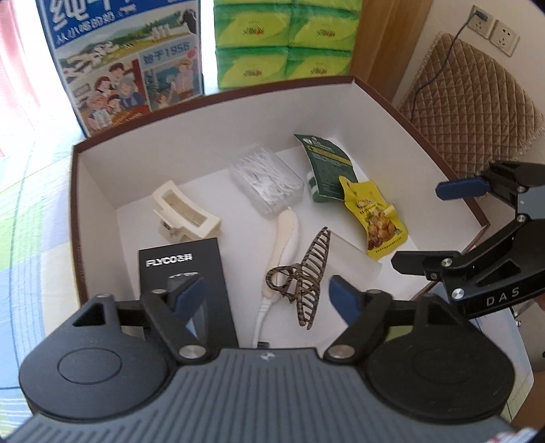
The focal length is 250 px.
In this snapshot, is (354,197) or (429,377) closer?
(429,377)

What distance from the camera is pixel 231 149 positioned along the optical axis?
30.5 centimetres

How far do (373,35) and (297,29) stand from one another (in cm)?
35.4

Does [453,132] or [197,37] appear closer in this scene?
[197,37]

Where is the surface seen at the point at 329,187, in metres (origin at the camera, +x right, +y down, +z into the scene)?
(0.073, -0.036, 0.294)

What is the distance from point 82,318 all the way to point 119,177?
0.726 ft

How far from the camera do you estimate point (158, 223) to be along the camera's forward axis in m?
0.28

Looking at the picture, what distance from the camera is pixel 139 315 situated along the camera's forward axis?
0.08m

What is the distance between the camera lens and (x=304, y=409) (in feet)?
0.13

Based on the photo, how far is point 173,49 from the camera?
30.3 cm

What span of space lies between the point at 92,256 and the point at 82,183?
0.248ft

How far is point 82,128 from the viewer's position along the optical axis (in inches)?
11.50

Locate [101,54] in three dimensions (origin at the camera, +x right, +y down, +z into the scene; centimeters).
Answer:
(-22.3, -21.8, 22.9)

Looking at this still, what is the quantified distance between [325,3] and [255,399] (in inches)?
19.52

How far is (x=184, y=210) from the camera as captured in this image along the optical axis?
0.907 ft

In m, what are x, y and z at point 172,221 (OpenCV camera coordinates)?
(-0.102, 0.004, 0.255)

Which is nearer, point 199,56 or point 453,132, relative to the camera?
point 199,56

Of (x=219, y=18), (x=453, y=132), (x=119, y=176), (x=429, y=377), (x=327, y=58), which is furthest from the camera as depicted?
(x=453, y=132)

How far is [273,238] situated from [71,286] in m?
0.26

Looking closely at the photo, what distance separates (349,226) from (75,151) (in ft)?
1.05

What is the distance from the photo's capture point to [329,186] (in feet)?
0.97

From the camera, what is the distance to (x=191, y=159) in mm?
287

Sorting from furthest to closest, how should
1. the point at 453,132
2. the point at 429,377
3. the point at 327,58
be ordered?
the point at 453,132, the point at 327,58, the point at 429,377
